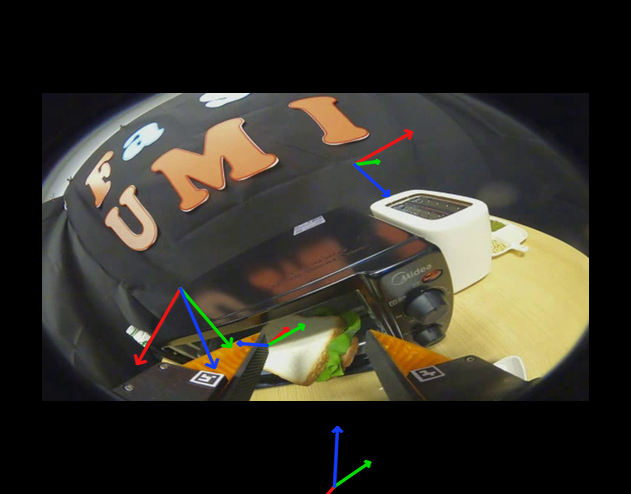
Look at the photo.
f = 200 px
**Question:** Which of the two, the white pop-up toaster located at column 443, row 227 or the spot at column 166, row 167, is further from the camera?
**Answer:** the spot at column 166, row 167

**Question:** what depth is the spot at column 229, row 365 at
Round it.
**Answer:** 3 inches

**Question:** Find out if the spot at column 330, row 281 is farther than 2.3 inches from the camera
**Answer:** yes

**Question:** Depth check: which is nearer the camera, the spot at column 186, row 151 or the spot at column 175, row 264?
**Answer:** the spot at column 186, row 151

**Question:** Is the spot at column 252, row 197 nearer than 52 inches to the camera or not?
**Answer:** yes

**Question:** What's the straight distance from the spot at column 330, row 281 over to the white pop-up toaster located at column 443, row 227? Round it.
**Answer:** 6 inches

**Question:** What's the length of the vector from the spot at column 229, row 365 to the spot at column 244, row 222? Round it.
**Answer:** 23 inches

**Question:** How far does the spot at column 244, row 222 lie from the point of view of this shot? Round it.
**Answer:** 25 inches

